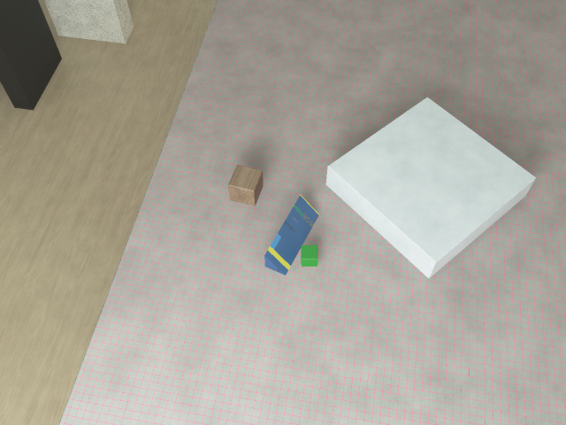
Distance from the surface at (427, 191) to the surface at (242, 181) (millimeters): 318
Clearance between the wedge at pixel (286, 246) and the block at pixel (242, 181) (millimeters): 72
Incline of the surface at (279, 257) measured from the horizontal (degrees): 45
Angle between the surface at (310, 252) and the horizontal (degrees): 0
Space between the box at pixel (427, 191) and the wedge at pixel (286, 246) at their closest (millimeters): 53
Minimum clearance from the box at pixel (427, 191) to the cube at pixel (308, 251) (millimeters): 109
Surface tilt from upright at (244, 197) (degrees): 0
